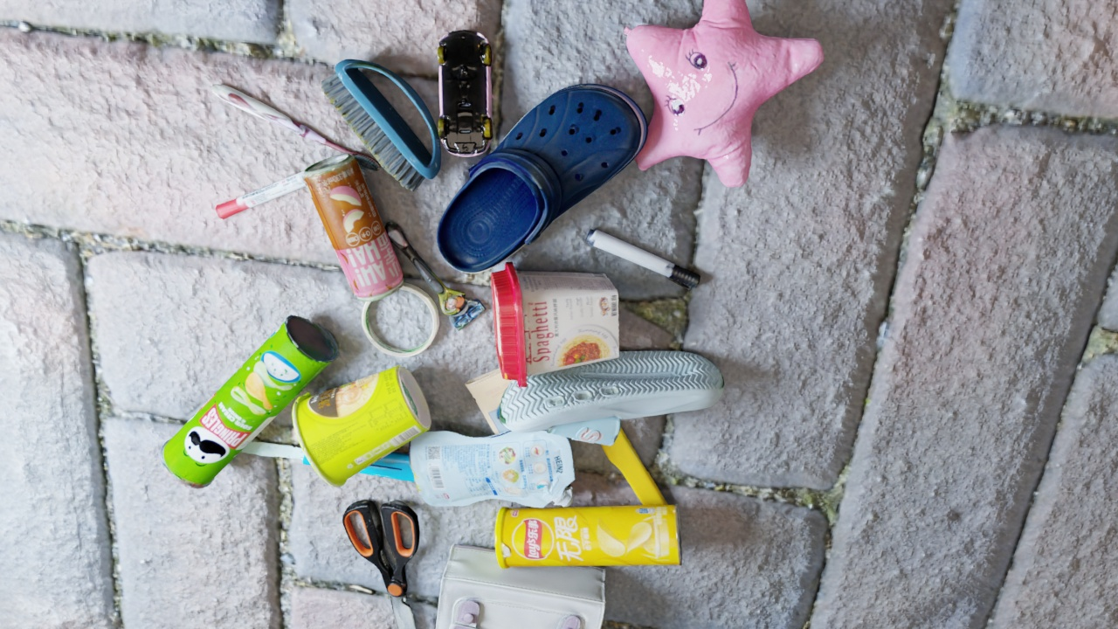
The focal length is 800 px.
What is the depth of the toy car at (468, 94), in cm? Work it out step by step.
Opposite edges: (465, 30), (464, 156)
Actual size across the line of sight ≈ 12.7 cm
Size in the image = √((465 − 464)² + (156 − 30)²) = 126 px
Depth = focal length × actual size / size in the image = 800 × 12.7 / 126 = 80.6 cm
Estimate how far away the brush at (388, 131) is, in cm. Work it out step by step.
Opposite edges: (342, 60), (433, 177)
Actual size across the line of sight ≈ 14.9 cm
Size in the image = √((433 − 342)² + (177 − 60)²) = 148 px
Depth = focal length × actual size / size in the image = 800 × 14.9 / 148 = 80.5 cm
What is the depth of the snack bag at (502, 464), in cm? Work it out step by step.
Opposite edges: (411, 468), (574, 468)
Actual size across the line of sight ≈ 18.8 cm
Size in the image = 574 − 411 = 163 px
Depth = focal length × actual size / size in the image = 800 × 18.8 / 163 = 92.3 cm
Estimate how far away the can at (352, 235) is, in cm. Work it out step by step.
Opposite edges: (325, 159), (384, 296)
Actual size across the line of sight ≈ 15.6 cm
Size in the image = √((384 − 325)² + (296 − 159)²) = 149 px
Depth = focal length × actual size / size in the image = 800 × 15.6 / 149 = 83.8 cm
